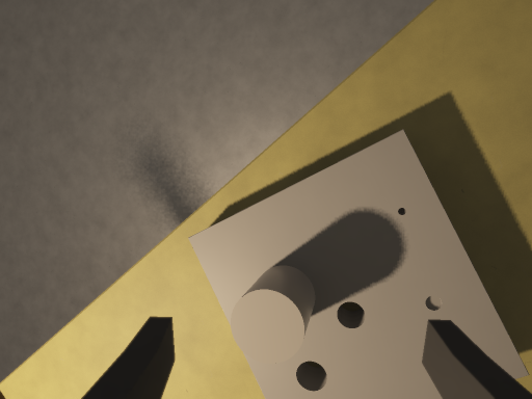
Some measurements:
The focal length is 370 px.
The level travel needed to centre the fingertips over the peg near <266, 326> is 73 mm.
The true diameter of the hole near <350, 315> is 24 mm.
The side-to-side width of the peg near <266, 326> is 54 mm.
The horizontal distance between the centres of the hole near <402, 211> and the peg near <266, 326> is 124 mm.
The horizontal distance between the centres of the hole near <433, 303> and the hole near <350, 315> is 67 mm.
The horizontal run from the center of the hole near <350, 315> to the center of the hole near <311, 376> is 68 mm.
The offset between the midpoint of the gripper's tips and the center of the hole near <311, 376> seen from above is 132 mm.
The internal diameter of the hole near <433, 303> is 12 mm.
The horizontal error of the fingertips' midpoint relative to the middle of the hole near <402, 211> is 56 mm.
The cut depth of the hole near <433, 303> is 4 mm.
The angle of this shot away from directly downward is 14 deg.
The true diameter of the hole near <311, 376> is 28 mm.
